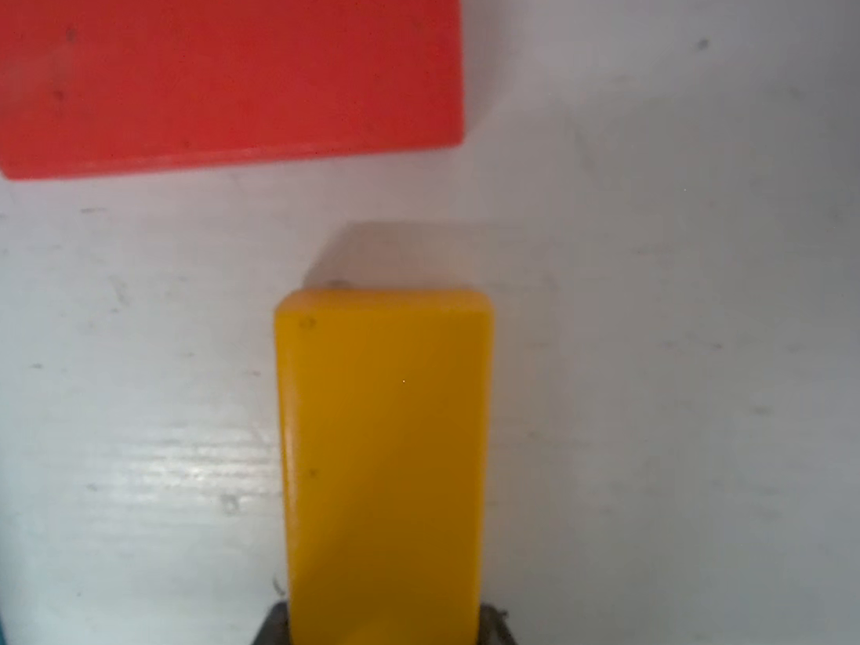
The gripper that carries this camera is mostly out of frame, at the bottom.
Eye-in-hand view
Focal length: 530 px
Q1. How much up or down, in tool terms, separates the jaws' aim from the red block at pixel x=203, y=17, in cm?
A1. 9.1 centimeters up

Q2. The red block at pixel x=203, y=17 — left of the gripper or not? Write 1 for yes and 0 for no.
A2. 1

Q3. Should the arm shift up or down, in the image from its camera, to be aimed at the yellow block at pixel x=386, y=549?
A3. Up

Q4. Exercise: find the lateral displacement from the fingertips to the yellow block at pixel x=386, y=549. Give it in cm.
A4. 0.3 centimeters to the left

Q5. How far ahead of your fingertips is the red block at pixel x=203, y=17, counting only the way the gripper faces, in cm?
A5. 1.2 centimeters

